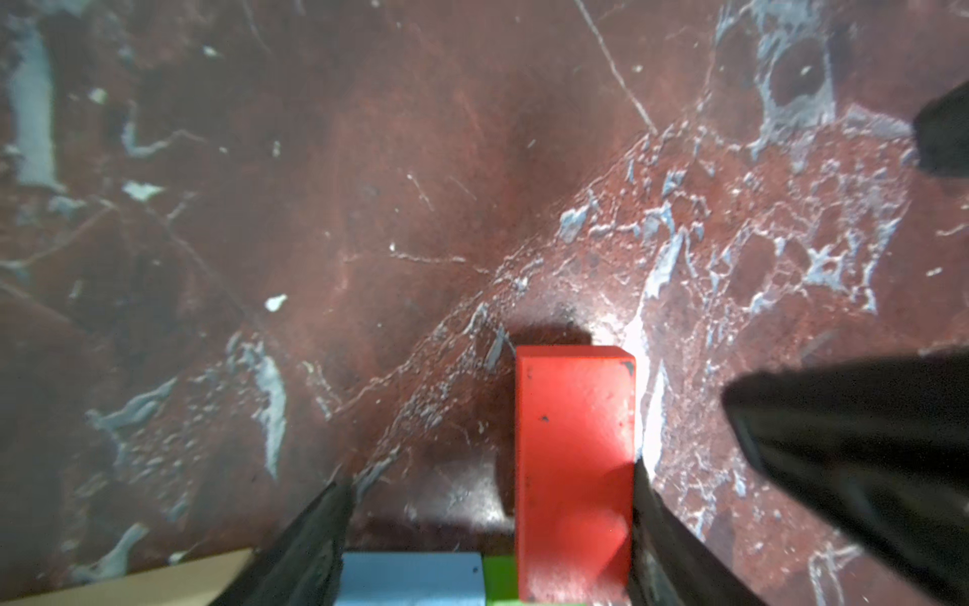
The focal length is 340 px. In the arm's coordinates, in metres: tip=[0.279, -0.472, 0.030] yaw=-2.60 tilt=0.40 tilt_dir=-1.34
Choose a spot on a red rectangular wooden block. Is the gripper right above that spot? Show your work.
Red rectangular wooden block: pixel (574, 446)
Going straight down, the gripper lands at: (479, 471)
Error right in the image ≈ 0.021 m
Error up in the image ≈ 0.018 m
Image right, in the arm's axes = (cos(yaw), sin(yaw)) = (cos(-2.60), sin(-2.60)) = (-0.857, -0.516)
Image up, in the arm's axes = (-sin(yaw), cos(yaw)) = (0.516, -0.857)
Move = error right * image right + error up * image up = 0.021 * (-0.857, -0.516) + 0.018 * (0.516, -0.857) = (-0.009, -0.026) m
Goal = tip + move = (0.279, -0.472) + (-0.009, -0.026) = (0.270, -0.498) m
Distance to move = sqrt((-0.009)^2 + (-0.026)^2) = 0.028 m
Lined up (within 0.02 m)? 0.028 >= 0.02, so no
